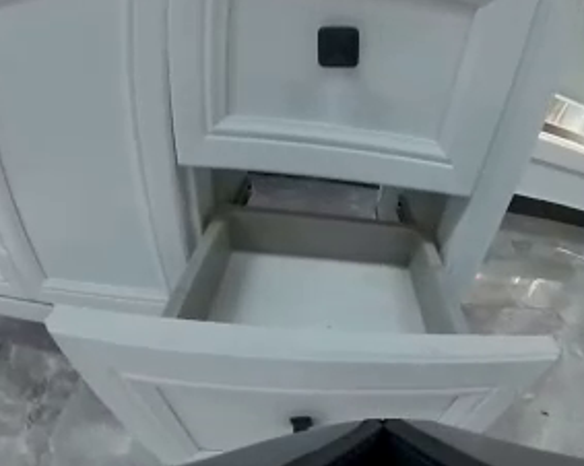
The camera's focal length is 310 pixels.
What distance is there between the point at <302, 289> and the point at <151, 297> in meters? No need to be exact. Answer in JSON.
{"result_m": 0.21}
Give me the difference in range between the point at <302, 289> and the point at <180, 396>, the first being farther. Report lengths in meters. No need to be exact. Answer in JSON.
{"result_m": 0.19}
how far past the point at <370, 153> is the point at <151, 297>, depth-wise
Report lengths in meters. No need to be exact. Answer in JSON.
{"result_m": 0.14}
At what distance from the camera does the point at <225, 436> appear in meters? No need to be exact. Answer in JSON.
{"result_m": 0.21}
Tell me the distance from the viewpoint to the point at <556, 219>. Report lengths in meters. No need to be exact. Answer in JSON.
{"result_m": 1.29}
From the camera, how far is the point at <475, 52> in meters? No need to be exact. Answer in JSON.
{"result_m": 0.22}
